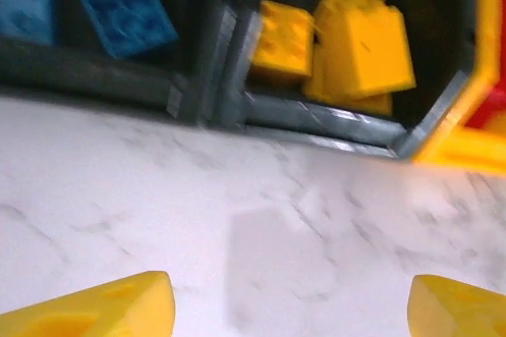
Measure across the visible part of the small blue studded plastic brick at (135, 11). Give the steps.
Physical span ≈ 3.2 cm
Edges: (97, 30), (158, 0)
Apparent span = √((158 − 97)² + (30 − 0)²) = 68 px
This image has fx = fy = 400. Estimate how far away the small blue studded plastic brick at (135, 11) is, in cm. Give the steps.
Depth = focal length × physical span ÷ apparent span = 400 × 3.2 ÷ 68 = 18.8 cm
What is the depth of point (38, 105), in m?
0.192
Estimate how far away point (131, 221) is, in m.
0.204
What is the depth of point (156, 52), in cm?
19.7
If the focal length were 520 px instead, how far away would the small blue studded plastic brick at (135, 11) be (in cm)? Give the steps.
Depth = focal length × physical span ÷ apparent span = 520 × 3.2 ÷ 68 = 24.5 cm
